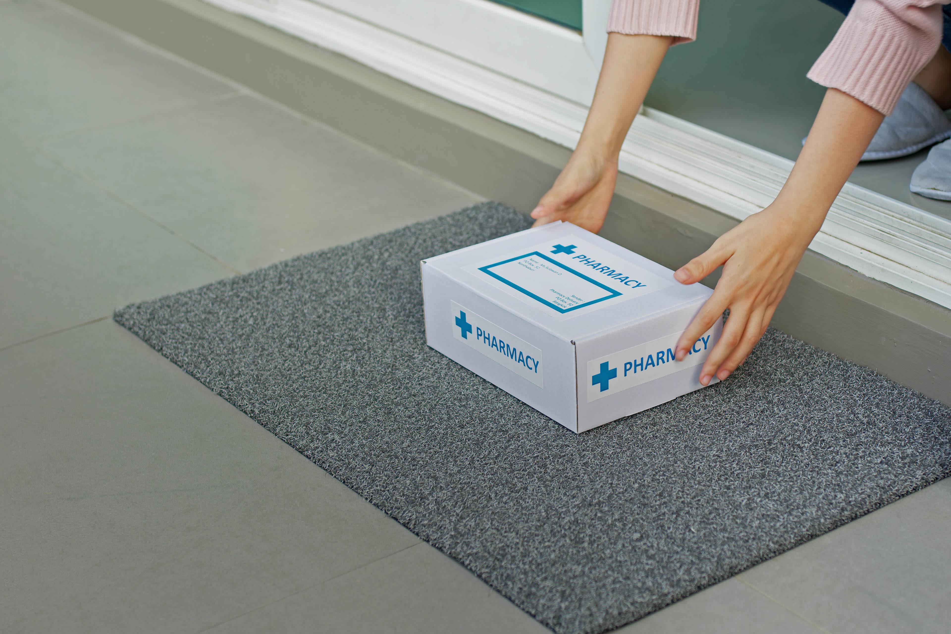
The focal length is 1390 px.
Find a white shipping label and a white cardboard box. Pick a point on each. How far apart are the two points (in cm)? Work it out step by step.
White shipping label: pixel (569, 276), depth ≈ 128.3 cm
White cardboard box: pixel (567, 322), depth ≈ 119.9 cm
Gap in the image plane ≈ 4.3 cm
Depth gap = 128.3 − 119.9 = 8.4 cm
Distance = √(gap in the image plane² + depth gap²) = √(4.3² + 8.4²) = 9.4 cm
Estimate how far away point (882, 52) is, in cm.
112.5
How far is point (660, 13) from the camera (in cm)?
130.8
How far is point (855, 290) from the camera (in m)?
1.31
